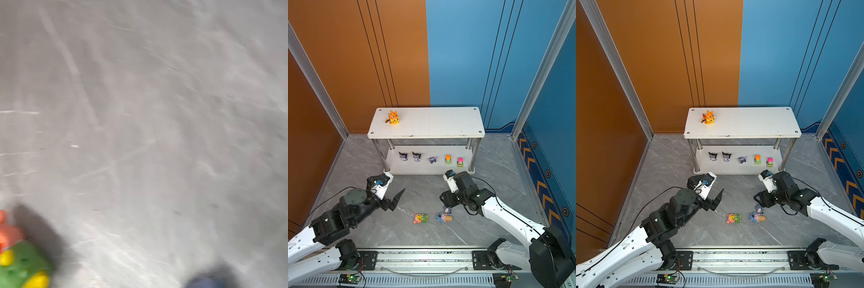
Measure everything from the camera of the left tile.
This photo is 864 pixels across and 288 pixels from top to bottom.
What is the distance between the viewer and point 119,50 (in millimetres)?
239

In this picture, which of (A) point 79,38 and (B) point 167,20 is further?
(A) point 79,38

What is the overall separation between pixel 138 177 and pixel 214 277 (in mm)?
78

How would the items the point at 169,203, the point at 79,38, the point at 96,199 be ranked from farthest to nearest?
the point at 79,38 → the point at 96,199 → the point at 169,203

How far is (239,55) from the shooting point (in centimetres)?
20.3

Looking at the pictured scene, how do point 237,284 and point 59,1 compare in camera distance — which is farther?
point 59,1

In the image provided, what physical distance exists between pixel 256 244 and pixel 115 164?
10.8cm

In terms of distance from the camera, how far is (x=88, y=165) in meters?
0.23

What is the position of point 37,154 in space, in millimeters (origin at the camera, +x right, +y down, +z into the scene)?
(-84, 7, 249)

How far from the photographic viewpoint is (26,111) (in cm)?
26.1

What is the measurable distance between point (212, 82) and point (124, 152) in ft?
0.26

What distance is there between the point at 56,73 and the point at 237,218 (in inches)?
7.03

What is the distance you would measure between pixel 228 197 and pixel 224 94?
65 mm

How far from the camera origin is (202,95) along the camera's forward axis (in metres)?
0.21

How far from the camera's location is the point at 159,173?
0.21 m

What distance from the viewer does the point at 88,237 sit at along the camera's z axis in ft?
0.72

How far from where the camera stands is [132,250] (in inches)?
8.12

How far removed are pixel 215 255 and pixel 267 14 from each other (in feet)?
0.51

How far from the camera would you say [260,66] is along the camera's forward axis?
196mm

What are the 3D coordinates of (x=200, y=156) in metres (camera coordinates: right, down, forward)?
(0.039, 0.008, 0.200)

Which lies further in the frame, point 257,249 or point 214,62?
point 214,62

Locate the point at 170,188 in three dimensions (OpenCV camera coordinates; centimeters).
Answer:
(1.9, 2.8, 20.4)

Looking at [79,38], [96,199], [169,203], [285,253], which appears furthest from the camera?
[79,38]
